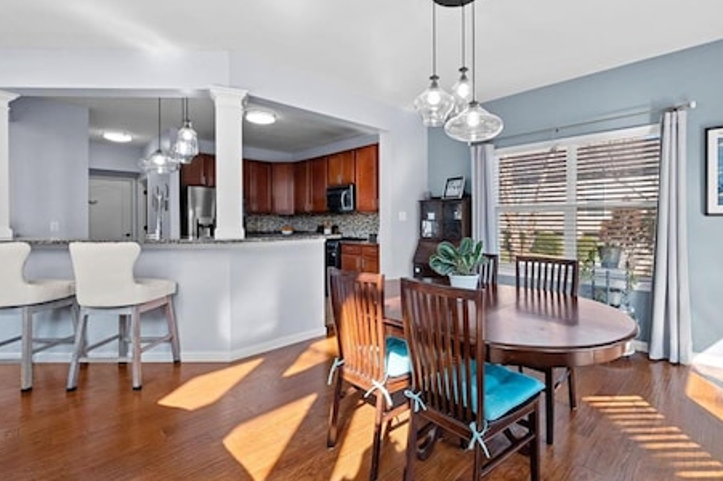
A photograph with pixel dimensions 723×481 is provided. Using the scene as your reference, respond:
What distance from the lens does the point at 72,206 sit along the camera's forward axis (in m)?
4.68

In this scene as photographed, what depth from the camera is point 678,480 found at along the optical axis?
160 centimetres

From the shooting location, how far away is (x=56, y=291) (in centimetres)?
294

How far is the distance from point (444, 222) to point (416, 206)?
1.55 feet

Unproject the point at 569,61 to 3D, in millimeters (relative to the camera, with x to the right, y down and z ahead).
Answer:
(1733, -1478, 3040)

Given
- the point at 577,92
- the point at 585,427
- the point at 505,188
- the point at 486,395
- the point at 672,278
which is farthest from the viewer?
the point at 505,188

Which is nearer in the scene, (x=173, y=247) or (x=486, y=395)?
(x=486, y=395)

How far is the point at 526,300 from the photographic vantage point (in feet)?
6.69

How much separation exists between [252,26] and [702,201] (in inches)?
137

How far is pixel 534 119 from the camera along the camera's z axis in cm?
373

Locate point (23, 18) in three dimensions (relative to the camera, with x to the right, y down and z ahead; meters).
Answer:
(-2.17, -1.45, 2.76)

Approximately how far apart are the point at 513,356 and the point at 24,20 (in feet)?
11.8

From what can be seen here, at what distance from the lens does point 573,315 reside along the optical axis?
1705 mm

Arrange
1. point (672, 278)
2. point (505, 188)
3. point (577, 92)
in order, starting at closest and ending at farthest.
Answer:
point (672, 278) → point (577, 92) → point (505, 188)

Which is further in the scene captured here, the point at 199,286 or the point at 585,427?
the point at 199,286

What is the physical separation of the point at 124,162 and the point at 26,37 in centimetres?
376

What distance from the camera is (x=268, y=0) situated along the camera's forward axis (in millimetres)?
2378

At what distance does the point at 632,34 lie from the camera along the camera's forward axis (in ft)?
8.36

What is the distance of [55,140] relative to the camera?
14.9ft

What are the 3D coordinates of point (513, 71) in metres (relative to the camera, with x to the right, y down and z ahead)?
(1.35, -1.49, 3.29)

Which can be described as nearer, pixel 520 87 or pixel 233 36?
pixel 233 36

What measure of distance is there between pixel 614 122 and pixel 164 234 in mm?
5254

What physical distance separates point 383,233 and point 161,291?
234cm
